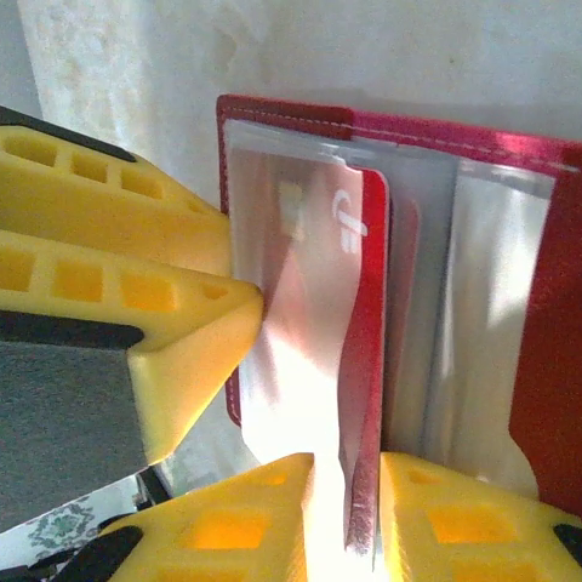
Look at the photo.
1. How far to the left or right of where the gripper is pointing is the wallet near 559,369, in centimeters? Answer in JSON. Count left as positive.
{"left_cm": -2.8}
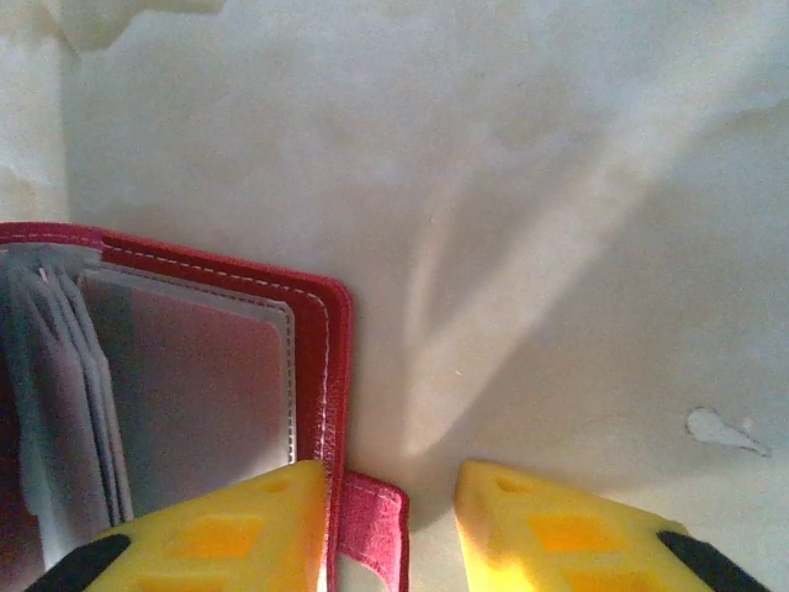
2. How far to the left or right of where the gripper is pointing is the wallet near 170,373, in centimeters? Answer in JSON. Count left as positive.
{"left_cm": 4.9}
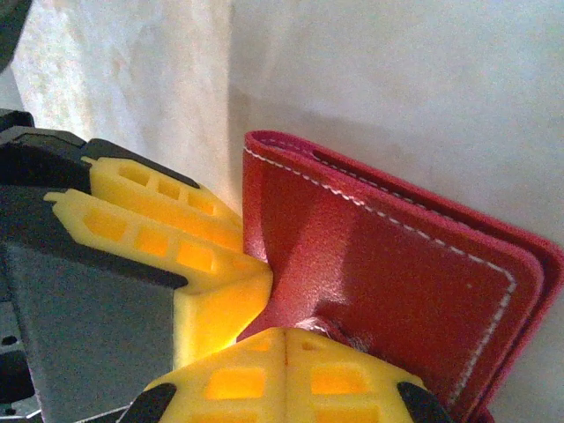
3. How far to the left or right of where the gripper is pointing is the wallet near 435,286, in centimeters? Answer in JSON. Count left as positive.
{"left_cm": -2.8}
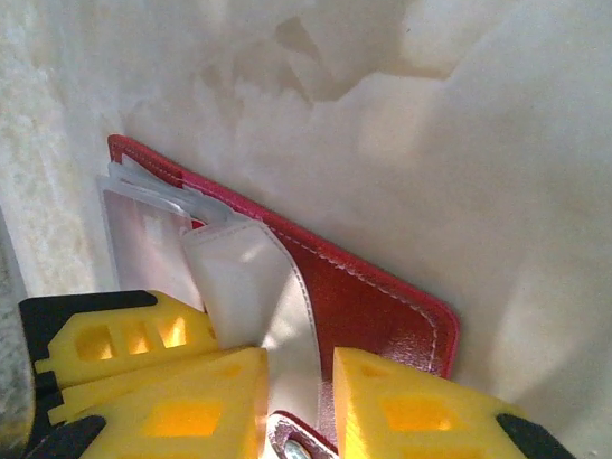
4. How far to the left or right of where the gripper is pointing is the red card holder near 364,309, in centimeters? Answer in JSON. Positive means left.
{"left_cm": -1.5}
